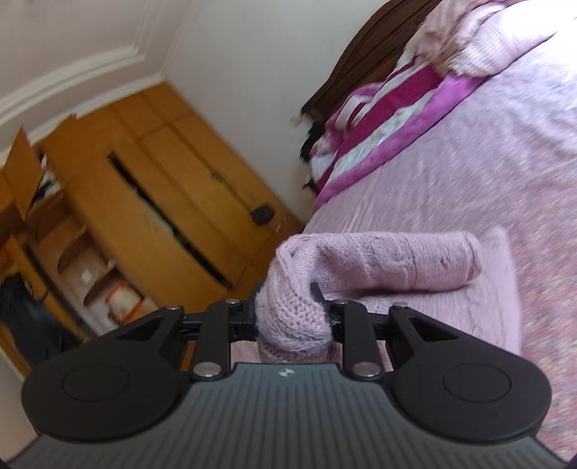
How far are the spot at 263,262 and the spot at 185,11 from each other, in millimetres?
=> ~2633 mm
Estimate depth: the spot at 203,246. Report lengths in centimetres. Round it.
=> ~206 cm
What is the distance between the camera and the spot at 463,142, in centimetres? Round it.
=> ~54 cm
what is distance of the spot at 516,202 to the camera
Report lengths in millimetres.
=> ~254 mm
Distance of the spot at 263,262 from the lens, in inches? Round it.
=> ~96 in
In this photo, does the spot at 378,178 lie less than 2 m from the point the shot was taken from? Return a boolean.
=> True
